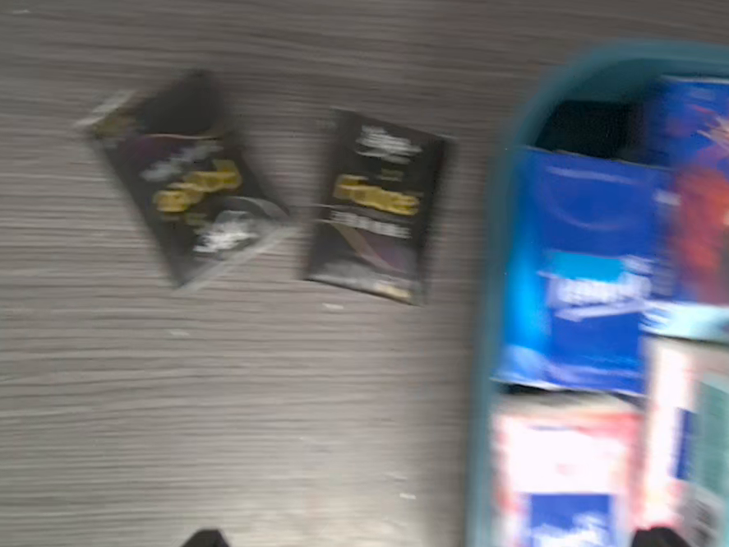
Input: width of the blue packet at pixel (580, 271)?
Output: The blue packet at pixel (580, 271) is approximately 4.9 cm in width.
Input: Planning a pinch grasp on the black packet at pixel (169, 140): how wide is it?
Output: A gripper closing on the black packet at pixel (169, 140) needs an opening of about 4.4 cm.
Input: Find the distance between the black packet at pixel (169, 140) and the camera.
Output: Seen from the camera, the black packet at pixel (169, 140) lies at a depth of 19.6 cm.
Input: Let me know the depth of the blue packet at pixel (580, 271).
Output: The distance from the camera to the blue packet at pixel (580, 271) is 18.0 cm.
